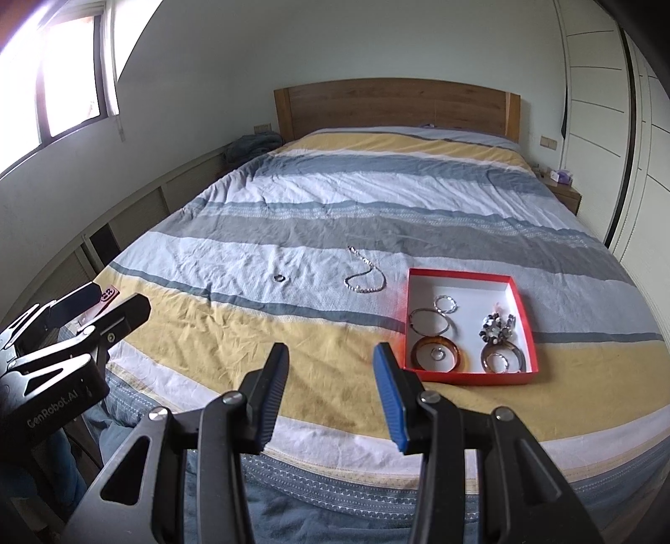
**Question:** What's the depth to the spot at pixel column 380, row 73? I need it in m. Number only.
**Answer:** 1.358

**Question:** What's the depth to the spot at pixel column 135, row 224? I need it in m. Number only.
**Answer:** 1.214

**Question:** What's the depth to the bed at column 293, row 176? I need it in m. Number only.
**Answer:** 1.075

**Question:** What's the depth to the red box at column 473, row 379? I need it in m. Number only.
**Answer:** 0.286

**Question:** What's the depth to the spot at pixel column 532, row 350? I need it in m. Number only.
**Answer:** 0.283

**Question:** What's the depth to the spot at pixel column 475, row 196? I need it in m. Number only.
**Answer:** 0.768

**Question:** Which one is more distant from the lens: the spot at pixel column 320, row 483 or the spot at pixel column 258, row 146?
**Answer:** spot at pixel column 258, row 146

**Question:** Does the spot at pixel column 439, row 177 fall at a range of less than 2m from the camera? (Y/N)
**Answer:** Y

